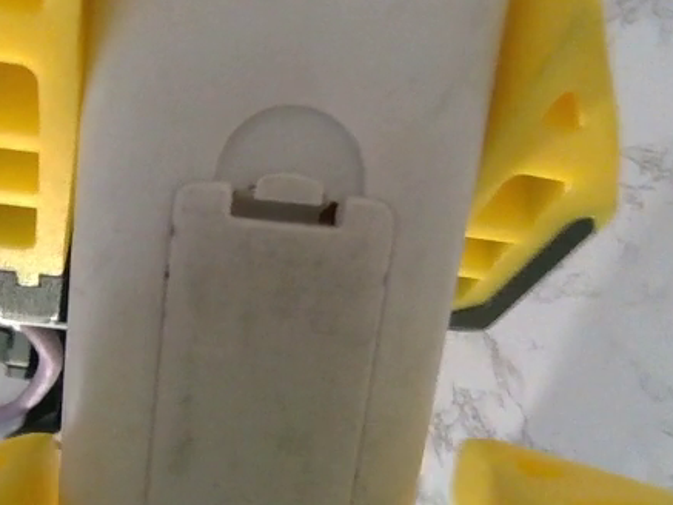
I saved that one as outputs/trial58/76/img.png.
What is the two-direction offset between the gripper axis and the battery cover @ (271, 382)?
right 1 millimeter; up 27 millimeters
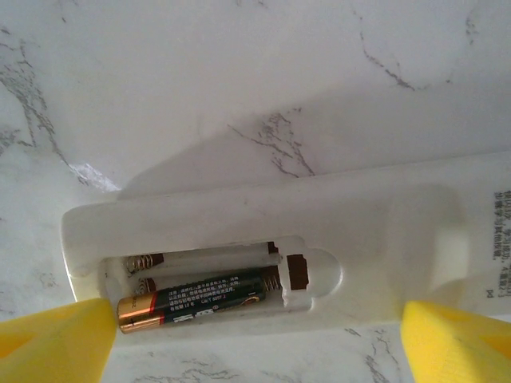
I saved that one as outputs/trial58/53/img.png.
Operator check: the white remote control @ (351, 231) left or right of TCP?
right
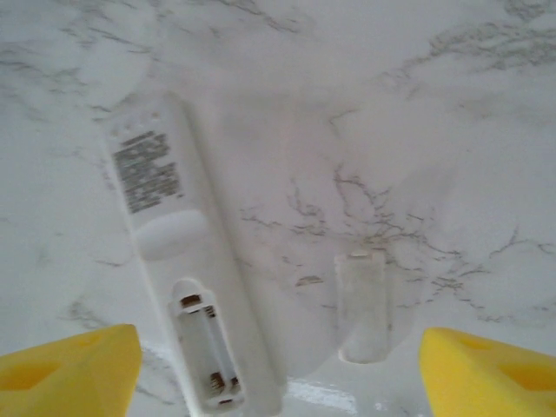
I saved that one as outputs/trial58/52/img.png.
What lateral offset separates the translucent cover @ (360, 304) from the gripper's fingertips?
right 40 millimeters
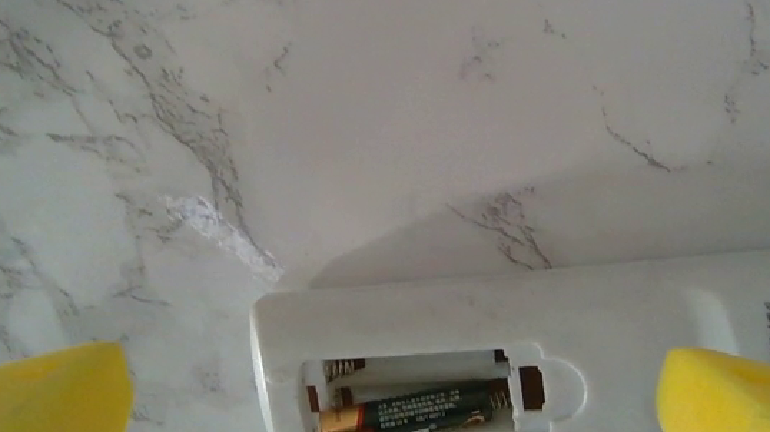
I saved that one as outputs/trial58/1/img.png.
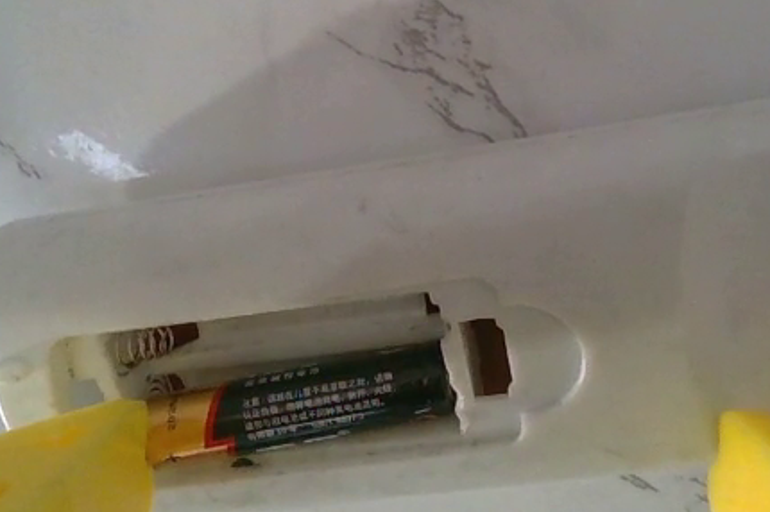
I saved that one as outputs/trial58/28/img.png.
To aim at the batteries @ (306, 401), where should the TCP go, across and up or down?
left 17 millimeters; up 3 millimeters
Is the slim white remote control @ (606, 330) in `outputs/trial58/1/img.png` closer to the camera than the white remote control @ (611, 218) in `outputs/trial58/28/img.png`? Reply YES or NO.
NO
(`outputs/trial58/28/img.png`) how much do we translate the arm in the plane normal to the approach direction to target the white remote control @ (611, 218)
right 21 millimeters; up 31 millimeters
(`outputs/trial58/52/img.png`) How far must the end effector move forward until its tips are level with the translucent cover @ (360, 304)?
67 millimeters
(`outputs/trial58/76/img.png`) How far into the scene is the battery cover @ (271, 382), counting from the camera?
70 millimeters
